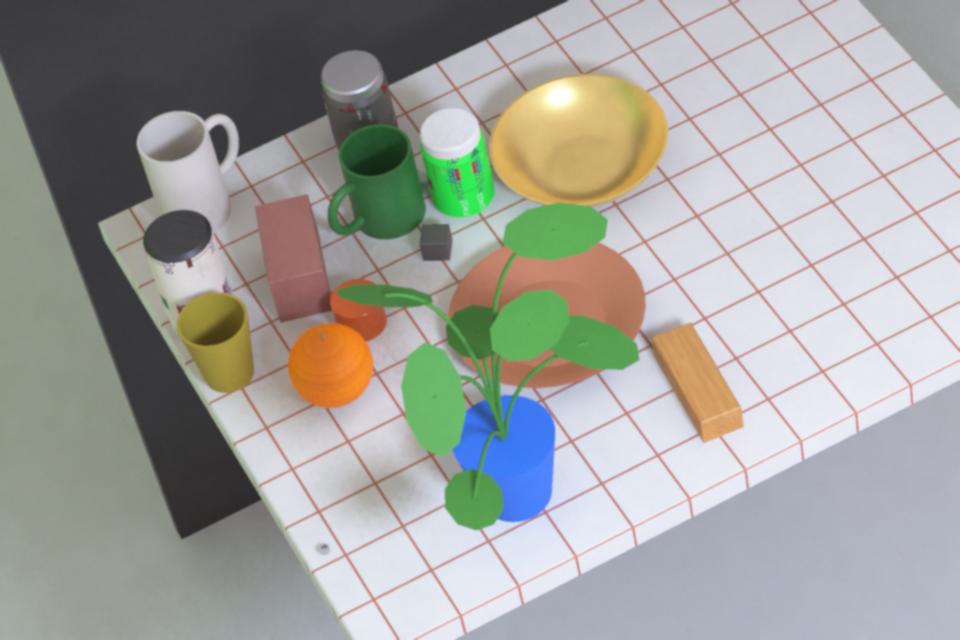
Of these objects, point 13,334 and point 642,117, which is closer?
point 642,117

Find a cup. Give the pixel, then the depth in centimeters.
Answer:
(218, 340), 295.9 centimeters

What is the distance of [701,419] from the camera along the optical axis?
9.198 ft

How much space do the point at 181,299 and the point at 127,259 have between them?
0.504ft

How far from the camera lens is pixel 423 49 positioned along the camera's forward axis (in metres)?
3.416

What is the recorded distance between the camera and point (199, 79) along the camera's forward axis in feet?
10.795

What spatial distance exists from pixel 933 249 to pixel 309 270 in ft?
1.926

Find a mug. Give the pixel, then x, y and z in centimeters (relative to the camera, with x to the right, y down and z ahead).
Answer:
(188, 164), at (-28.0, -14.9, 300.5)

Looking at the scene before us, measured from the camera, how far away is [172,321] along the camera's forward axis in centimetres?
298.5

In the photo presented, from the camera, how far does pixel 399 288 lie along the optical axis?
2631 millimetres

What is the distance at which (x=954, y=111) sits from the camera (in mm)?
3041

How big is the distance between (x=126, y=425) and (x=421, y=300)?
4.446ft

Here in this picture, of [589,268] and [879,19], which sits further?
[879,19]

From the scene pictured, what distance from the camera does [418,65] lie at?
3.429 m

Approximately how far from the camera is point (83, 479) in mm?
3852

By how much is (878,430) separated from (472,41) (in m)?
0.708

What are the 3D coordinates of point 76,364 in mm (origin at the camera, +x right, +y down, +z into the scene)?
(-513, 57, 3976)

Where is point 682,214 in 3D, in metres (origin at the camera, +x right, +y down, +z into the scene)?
(0.195, -0.101, 3.007)

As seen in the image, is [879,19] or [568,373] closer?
[568,373]
